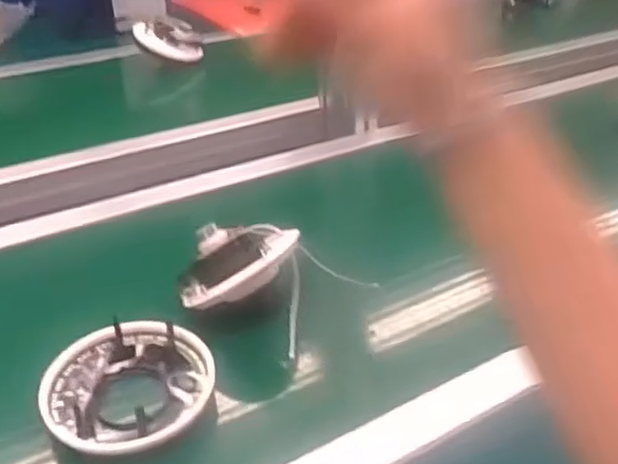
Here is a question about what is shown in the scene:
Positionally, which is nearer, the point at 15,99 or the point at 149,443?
the point at 149,443

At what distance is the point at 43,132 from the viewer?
1.24 meters

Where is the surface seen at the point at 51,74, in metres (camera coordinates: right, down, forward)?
(-0.483, -0.295, 1.213)

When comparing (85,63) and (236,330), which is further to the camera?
(85,63)

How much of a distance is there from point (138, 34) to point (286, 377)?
0.76m

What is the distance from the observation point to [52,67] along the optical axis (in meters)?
1.21

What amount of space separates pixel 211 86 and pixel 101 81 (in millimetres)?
212

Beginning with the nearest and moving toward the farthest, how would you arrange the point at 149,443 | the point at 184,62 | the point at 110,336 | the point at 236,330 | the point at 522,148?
the point at 522,148
the point at 149,443
the point at 110,336
the point at 236,330
the point at 184,62

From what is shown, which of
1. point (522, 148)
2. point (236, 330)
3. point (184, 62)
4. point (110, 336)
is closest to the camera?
point (522, 148)

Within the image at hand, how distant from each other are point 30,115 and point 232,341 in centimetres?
78.1

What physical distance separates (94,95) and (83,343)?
0.76 metres

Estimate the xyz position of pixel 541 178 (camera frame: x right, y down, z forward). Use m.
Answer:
(0.103, -0.024, 0.292)

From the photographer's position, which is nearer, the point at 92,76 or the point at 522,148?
the point at 522,148

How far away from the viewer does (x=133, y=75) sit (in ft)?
3.93

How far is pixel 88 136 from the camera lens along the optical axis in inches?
48.90

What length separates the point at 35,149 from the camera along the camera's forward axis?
4.124 ft

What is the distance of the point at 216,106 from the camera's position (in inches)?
47.15

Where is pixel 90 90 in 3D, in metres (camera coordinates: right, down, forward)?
(-0.409, -0.266, 1.217)

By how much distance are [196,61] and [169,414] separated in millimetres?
775

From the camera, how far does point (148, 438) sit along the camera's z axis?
511 mm

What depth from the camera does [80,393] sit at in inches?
21.00

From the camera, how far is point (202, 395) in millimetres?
538

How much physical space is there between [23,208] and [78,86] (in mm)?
466
